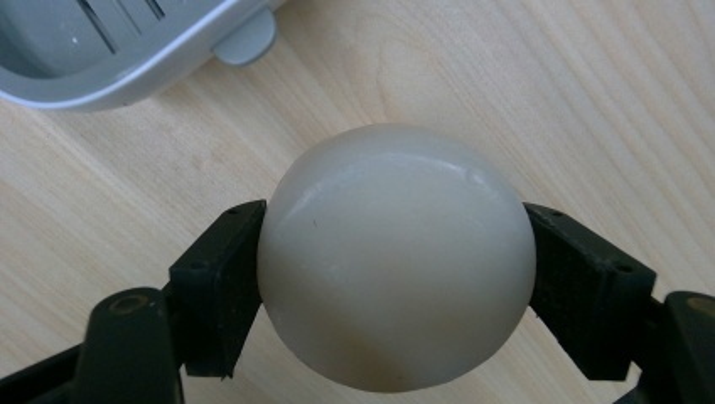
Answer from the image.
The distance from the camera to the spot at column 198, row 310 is 7 centimeters.
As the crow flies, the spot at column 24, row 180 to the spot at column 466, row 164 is 18 centimeters.
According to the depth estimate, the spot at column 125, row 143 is 15 centimeters from the camera.
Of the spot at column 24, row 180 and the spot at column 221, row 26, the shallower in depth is the spot at column 221, row 26.
